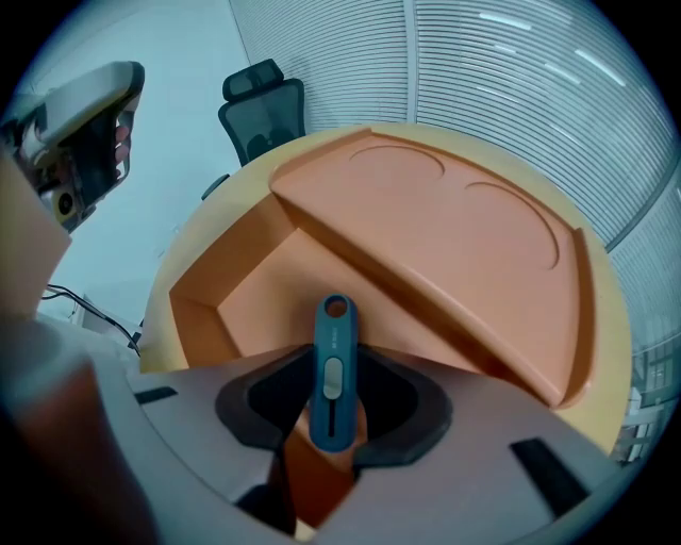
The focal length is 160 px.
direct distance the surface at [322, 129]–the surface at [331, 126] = 7.9 cm
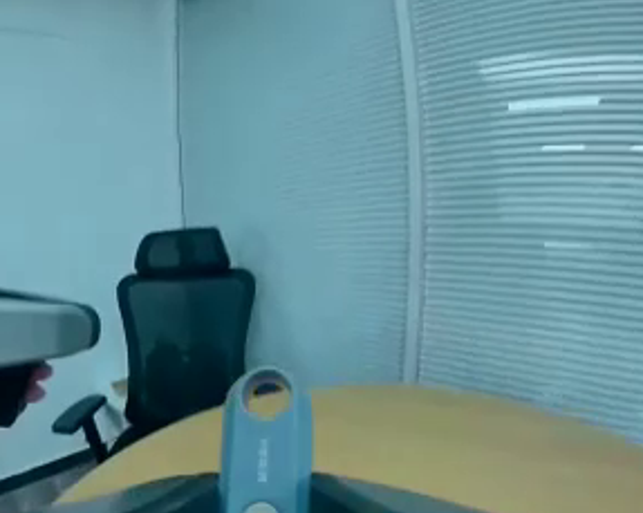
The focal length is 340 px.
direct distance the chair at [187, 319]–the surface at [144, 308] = 16.4 cm
